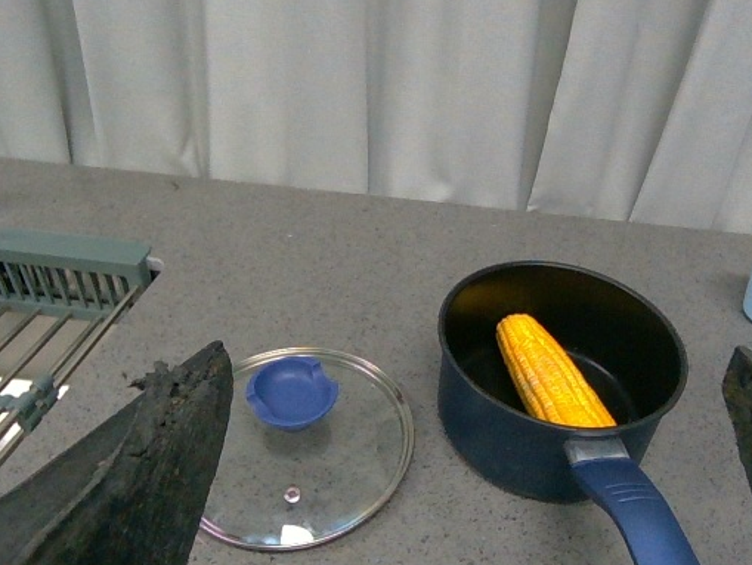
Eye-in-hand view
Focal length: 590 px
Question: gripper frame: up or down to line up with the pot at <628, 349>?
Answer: down

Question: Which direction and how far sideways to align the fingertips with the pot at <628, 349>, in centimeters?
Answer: right by 15.2 centimeters

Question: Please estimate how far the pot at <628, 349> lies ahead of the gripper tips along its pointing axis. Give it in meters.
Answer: approximately 0.279 meters

